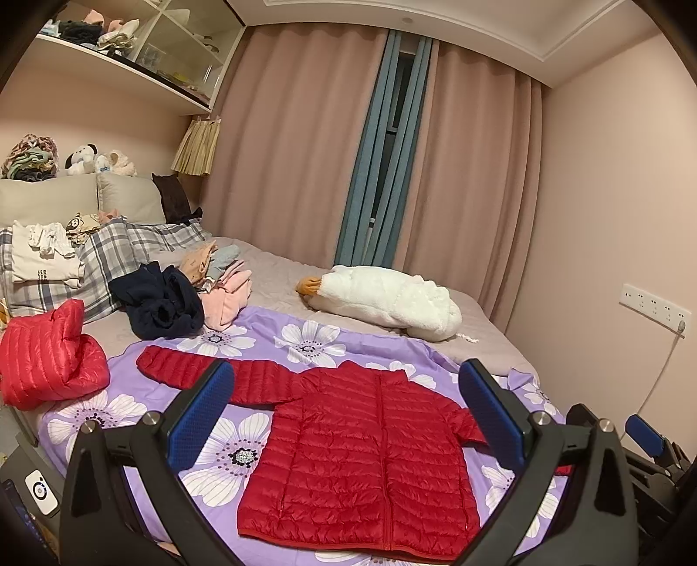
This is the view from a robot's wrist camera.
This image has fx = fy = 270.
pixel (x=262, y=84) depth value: 1.32 metres
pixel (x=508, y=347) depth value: 0.89 metres
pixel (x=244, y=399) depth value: 0.47 metres
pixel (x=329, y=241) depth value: 1.53 metres
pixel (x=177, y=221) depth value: 1.23 metres
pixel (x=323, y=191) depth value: 1.48 metres
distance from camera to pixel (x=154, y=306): 0.64 metres
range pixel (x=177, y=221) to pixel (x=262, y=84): 1.02 metres
